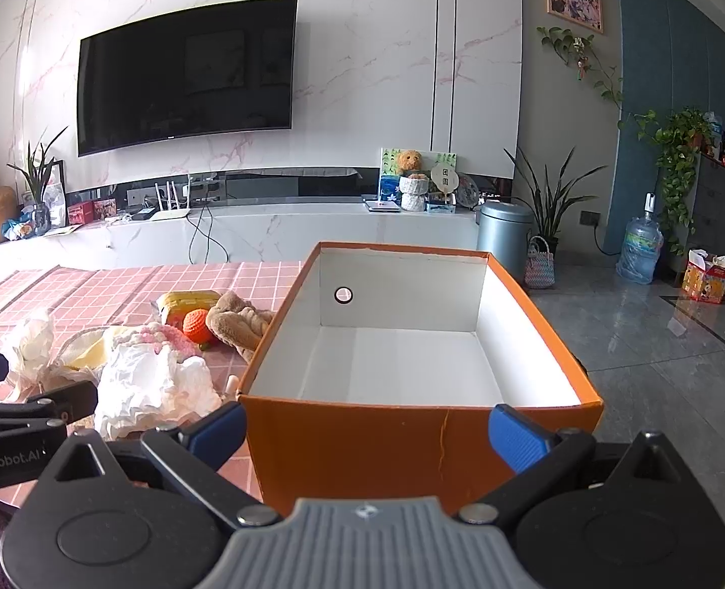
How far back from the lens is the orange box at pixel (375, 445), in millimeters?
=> Looks like 196 mm.
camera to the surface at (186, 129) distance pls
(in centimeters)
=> Roughly 159.2 cm from the viewpoint.
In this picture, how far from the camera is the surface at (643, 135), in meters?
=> It's roughly 1.711 m from the lens.
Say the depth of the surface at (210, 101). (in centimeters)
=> About 155.3 cm.
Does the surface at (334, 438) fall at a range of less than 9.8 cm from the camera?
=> no
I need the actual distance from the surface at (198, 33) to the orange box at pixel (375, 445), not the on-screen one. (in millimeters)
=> 1993 mm or so.
